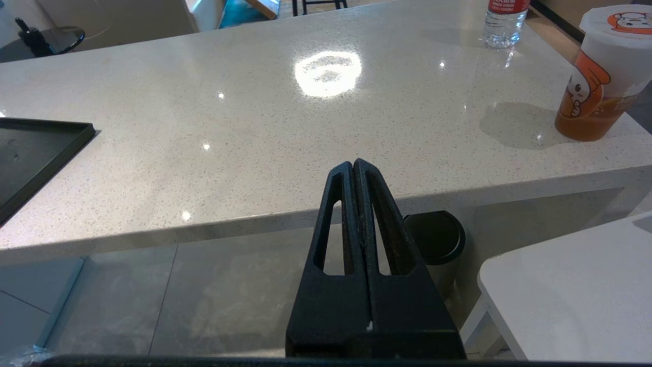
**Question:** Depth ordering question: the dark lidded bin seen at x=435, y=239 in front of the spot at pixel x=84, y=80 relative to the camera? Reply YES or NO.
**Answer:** NO

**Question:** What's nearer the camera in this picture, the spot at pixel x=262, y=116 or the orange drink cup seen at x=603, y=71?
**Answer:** the orange drink cup seen at x=603, y=71

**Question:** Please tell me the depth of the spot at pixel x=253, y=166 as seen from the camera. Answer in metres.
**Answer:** ~0.452 metres

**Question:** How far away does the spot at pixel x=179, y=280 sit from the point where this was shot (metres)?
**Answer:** ~1.246 metres

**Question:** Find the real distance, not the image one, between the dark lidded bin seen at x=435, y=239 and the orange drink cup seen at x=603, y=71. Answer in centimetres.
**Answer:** ~61.9 centimetres

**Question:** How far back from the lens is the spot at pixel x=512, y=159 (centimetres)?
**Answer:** ~41.8 centimetres

